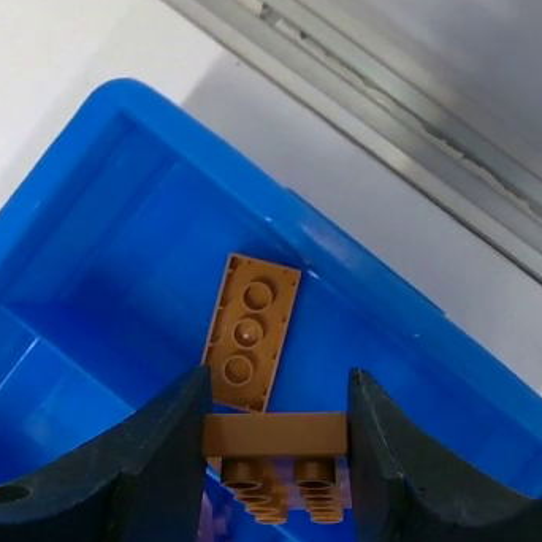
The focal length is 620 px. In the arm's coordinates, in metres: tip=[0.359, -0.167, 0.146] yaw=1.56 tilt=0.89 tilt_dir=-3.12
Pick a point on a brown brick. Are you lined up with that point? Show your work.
Brown brick: at (276, 436)
Spot straight below the gripper: (304, 352)
Error right in the image ≈ 0.001 m
Error up in the image ≈ -0.009 m
Image right, in the arm's axes = (cos(yaw), sin(yaw)) = (cos(1.56), sin(1.56)) = (0.011, 1.000)
Image up, in the arm's axes = (-sin(yaw), cos(yaw)) = (-1.000, 0.011)
Move = error right · image right + error up · image up = 0.001 · (0.011, 1.000) + (-0.009) · (-1.000, 0.011) = (0.009, 0.001) m
Target = tip + move = (0.359, -0.167) + (0.009, 0.001) = (0.368, -0.166) m
Distance to move = √(0.009² + 0.001²) = 0.009 m
Lined up (within 0.02 m)? 0.009 < 0.02, so yes
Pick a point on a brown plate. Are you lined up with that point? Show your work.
Brown plate: at (252, 327)
Spot straight below the gripper: (304, 352)
Error right in the image ≈ -0.022 m
Error up in the image ≈ 0.012 m
Image right, in the arm's axes = (cos(yaw), sin(yaw)) = (cos(1.56), sin(1.56)) = (0.011, 1.000)
Image up, in the arm's axes = (-sin(yaw), cos(yaw)) = (-1.000, 0.011)
Move = error right · image right + error up · image up = -0.022 · (0.011, 1.000) + 0.012 · (-1.000, 0.011) = (-0.012, -0.022) m
Target = tip + move = (0.359, -0.167) + (-0.012, -0.022) = (0.347, -0.189) m
Distance to move = √((-0.012)² + (-0.022)²) = 0.025 m
Lined up (within 0.02 m)? 0.025 ≥ 0.02, so no
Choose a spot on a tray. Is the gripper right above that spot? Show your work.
Tray: at (100, 137)
Spot straight below the gripper: (304, 352)
Error right in the image ≈ -0.061 m
Error up in the image ≈ 0.073 m
Image right, in the arm's axes = (cos(yaw), sin(yaw)) = (cos(1.56), sin(1.56)) = (0.011, 1.000)
Image up, in the arm's axes = (-sin(yaw), cos(yaw)) = (-1.000, 0.011)
Move = error right · image right + error up · image up = -0.061 · (0.011, 1.000) + 0.073 · (-1.000, 0.011) = (-0.074, -0.060) m
Target = tip + move = (0.359, -0.167) + (-0.074, -0.060) = (0.285, -0.227) m
Distance to move = √((-0.074)² + (-0.060)²) = 0.095 m
Lined up (within 0.02 m)? 0.095 ≥ 0.02, so no
